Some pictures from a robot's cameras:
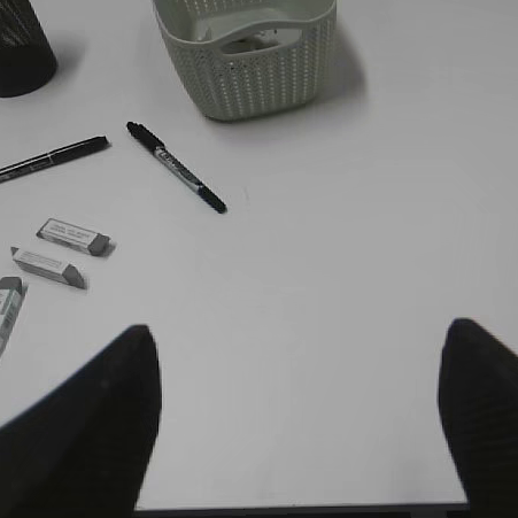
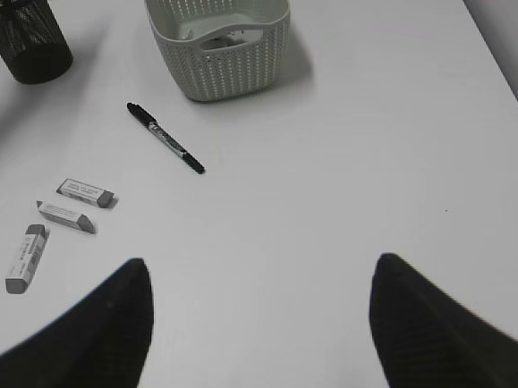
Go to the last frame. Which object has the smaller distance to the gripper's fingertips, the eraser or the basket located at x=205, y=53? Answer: The eraser
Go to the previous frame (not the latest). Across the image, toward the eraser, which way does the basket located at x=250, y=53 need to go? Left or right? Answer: Left
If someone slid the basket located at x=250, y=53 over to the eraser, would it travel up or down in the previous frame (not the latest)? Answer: Down
